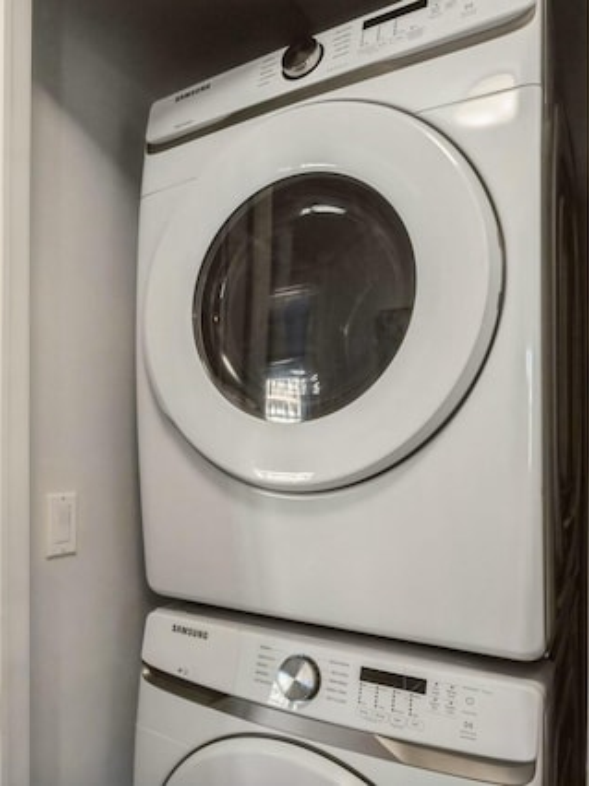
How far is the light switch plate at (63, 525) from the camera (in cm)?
99.4
